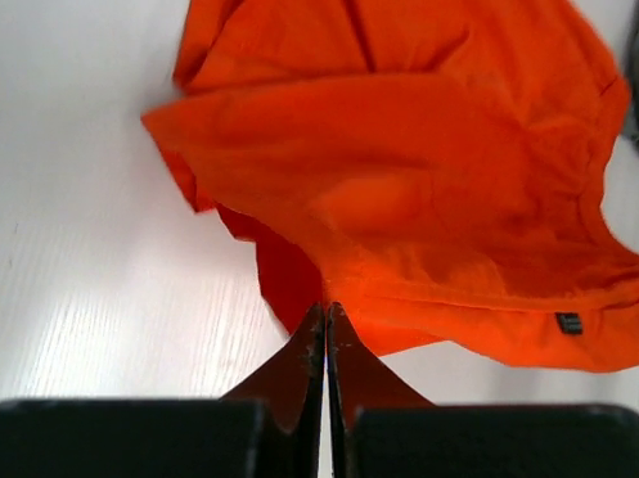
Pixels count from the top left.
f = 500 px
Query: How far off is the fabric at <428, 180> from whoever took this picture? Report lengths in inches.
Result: Roughly 18 in.
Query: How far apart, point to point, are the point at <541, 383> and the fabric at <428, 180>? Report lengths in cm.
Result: ~31 cm
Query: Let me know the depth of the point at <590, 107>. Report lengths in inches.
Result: Roughly 22 in.
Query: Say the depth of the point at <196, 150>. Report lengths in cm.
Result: I'd say 35 cm.
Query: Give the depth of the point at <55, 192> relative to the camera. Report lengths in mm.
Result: That's 326 mm.
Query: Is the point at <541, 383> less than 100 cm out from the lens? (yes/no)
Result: yes
